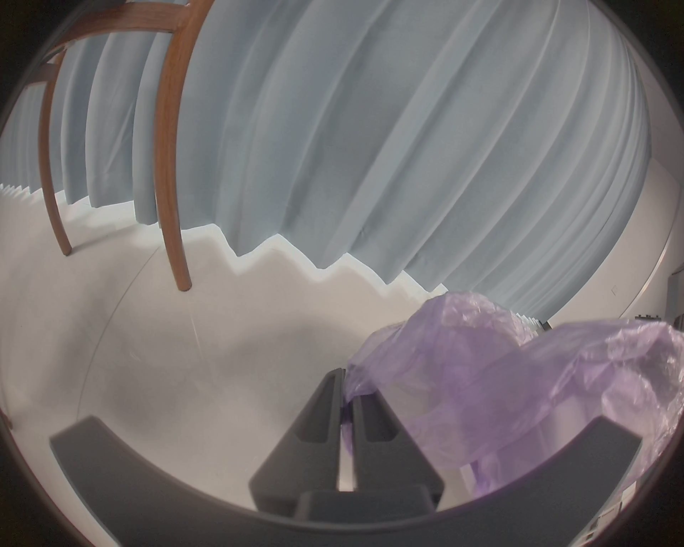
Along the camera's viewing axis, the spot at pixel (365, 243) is 51 cm out.
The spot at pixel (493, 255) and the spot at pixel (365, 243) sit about 47 cm from each other.
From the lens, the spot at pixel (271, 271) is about 41 cm away.
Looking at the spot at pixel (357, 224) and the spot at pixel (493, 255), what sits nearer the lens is the spot at pixel (357, 224).
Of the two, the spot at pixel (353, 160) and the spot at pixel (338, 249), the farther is the spot at pixel (338, 249).
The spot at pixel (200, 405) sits 18 cm from the camera.
